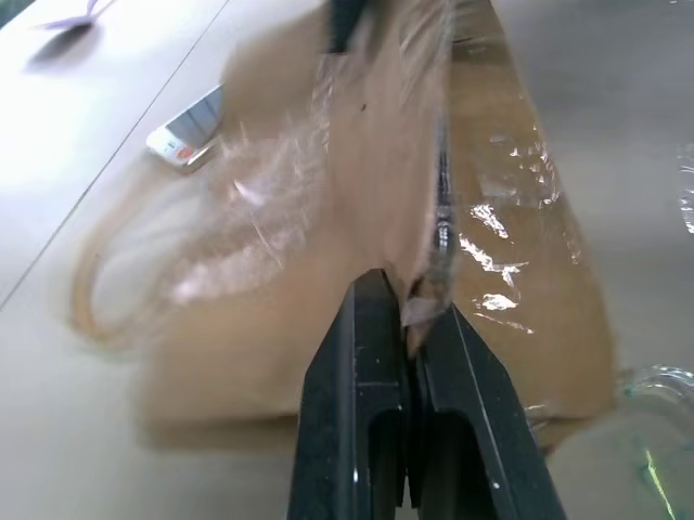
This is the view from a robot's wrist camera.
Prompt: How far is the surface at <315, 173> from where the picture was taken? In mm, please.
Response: Somewhere near 168 mm.

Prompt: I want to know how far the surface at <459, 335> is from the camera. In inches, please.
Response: 2.7 in from the camera.

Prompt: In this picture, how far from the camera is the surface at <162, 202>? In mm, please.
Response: 235 mm, roughly.

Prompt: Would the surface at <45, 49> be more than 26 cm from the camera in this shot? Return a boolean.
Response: true

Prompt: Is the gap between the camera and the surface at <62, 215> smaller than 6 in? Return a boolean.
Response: false

